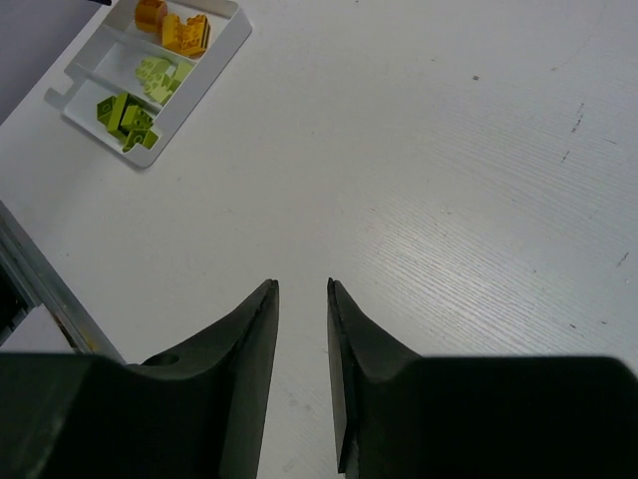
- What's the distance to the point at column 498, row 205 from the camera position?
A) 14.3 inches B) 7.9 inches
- A
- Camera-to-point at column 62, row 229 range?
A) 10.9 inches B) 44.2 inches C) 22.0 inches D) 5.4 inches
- C
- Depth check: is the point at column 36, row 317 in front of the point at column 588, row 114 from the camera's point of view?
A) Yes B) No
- B
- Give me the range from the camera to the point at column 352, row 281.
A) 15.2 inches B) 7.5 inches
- A
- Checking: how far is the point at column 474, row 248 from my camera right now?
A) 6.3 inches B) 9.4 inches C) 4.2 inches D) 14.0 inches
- D
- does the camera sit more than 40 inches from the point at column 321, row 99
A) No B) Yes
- A
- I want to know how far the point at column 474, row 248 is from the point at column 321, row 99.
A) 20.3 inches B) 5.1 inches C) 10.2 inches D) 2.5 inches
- C
